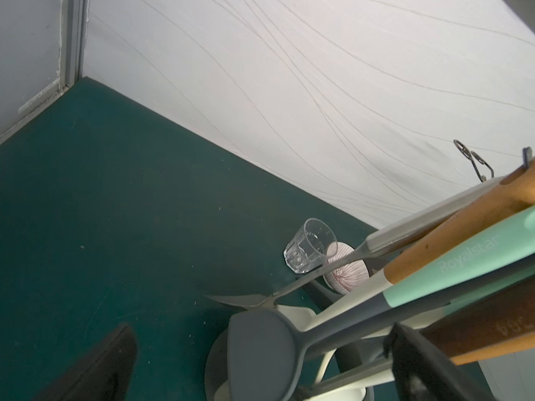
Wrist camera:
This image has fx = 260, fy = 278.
1. The spatula at pixel (515, 235), left or right of the fingertips, and how much in cm?
14.4 to the right
2. Distance of the brown wooden handle at pixel (521, 314) from the gripper fingertips in cm? Digits only.
15.9
3. How far does the hand need to go straight ahead to be even with the spatula at pixel (515, 235) in cm? Digits only.
6.0
